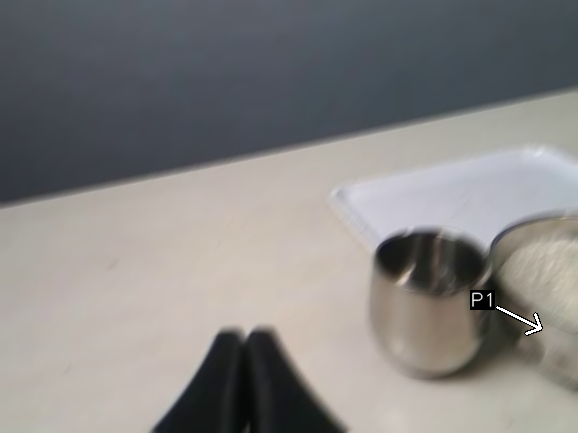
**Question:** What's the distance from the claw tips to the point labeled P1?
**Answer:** 27.2cm

